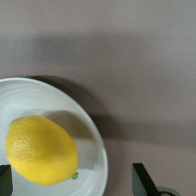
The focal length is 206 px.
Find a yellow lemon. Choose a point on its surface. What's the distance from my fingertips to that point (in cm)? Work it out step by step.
Where the fingertips would meet: pixel (72, 166), depth ≈ 16.4 cm
Yellow lemon: pixel (41, 149), depth ≈ 19.4 cm
Ahead = object depth − fingertip depth = 19.4 − 16.4 = 3.0 cm
Right of the fingertips ≈ -3.2 cm
Down from the fingertips ≈ -0.6 cm
Total distance = √(ahead² + right² + down²) = √(3.0² + (-3.2)² + (-0.6)²) = 4.4 cm
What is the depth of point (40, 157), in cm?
19.4
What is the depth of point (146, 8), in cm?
19.9
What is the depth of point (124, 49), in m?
0.212
